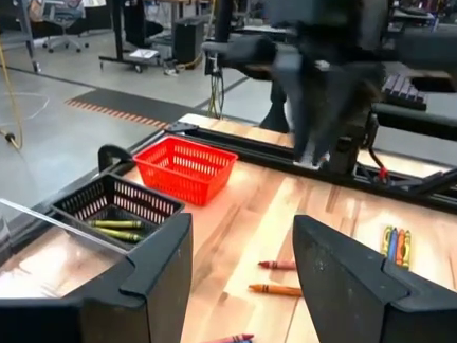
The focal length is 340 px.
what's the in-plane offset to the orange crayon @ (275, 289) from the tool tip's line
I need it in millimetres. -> right by 65 mm, down by 227 mm
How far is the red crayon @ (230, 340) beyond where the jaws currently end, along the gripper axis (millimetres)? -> 179 mm
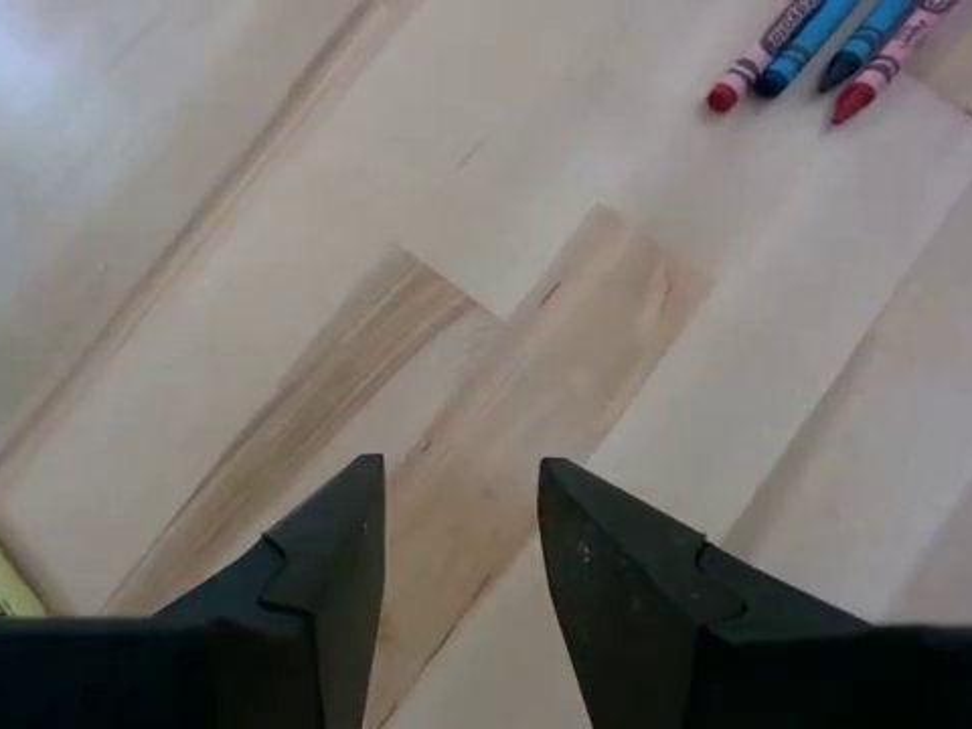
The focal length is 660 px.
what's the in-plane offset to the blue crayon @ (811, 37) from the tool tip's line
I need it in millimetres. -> right by 116 mm, up by 84 mm
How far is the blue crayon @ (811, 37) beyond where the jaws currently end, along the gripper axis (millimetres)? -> 129 mm
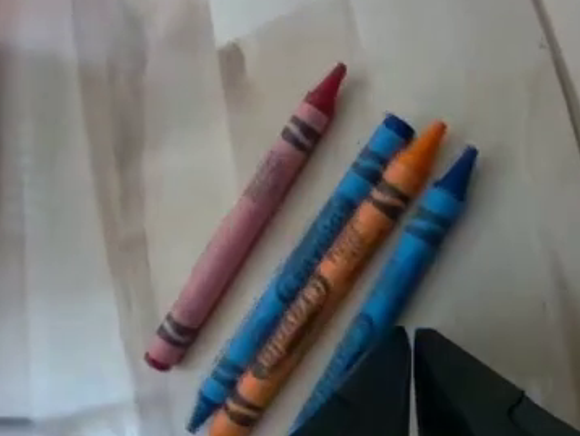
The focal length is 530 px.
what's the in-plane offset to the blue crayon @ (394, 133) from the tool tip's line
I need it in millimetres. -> left by 3 mm, up by 41 mm
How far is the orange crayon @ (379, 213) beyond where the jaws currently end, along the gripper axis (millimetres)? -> 17 mm
